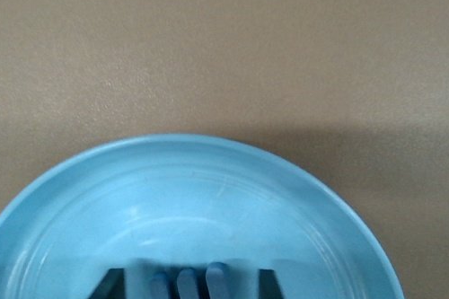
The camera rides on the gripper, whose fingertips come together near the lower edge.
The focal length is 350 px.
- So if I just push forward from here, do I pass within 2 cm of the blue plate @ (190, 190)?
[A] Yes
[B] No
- B
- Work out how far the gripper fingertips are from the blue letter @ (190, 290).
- 0.6 cm
